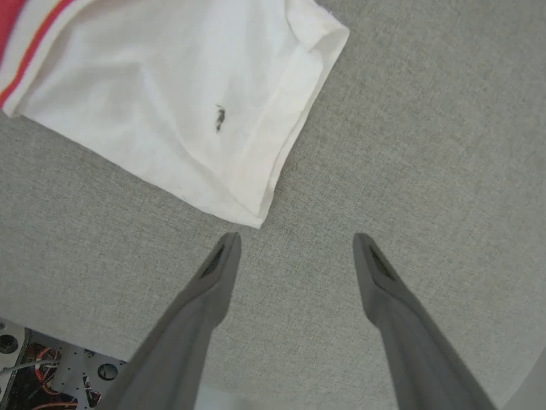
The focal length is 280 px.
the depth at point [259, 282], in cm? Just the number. 18.2
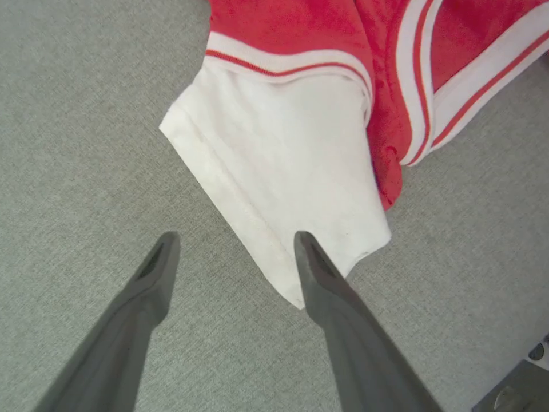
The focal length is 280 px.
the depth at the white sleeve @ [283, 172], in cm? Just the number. 15.6
